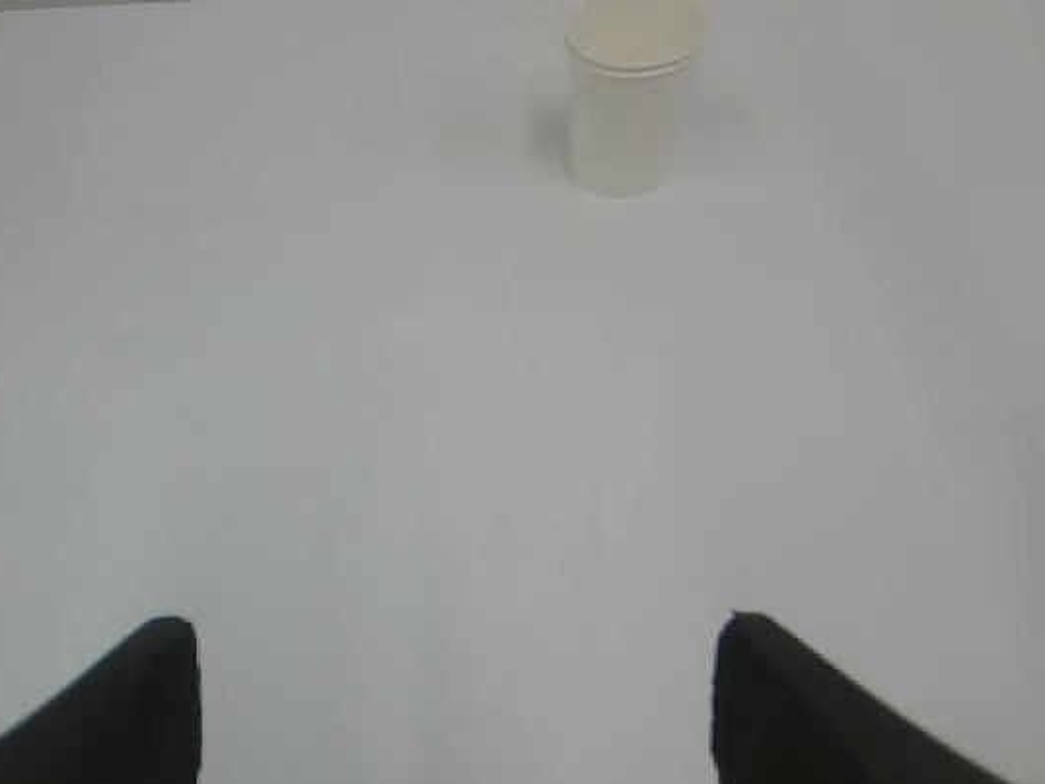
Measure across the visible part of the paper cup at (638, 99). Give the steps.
Actual size ≈ 5.8 cm
Endpoints: (571, 99), (685, 99)
Size in pixels = 685 - 571 = 114 px
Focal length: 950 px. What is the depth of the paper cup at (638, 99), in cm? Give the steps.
Distance = focal length * actual size / size in pixels = 950 * 5.8 / 114 = 48.3 cm
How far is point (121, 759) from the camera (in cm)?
9.1
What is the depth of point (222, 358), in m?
0.464
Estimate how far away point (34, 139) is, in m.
0.584
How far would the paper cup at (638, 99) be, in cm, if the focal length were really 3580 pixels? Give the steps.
Distance = focal length * actual size / size in pixels = 3580 * 5.8 / 114 = 182.1 cm
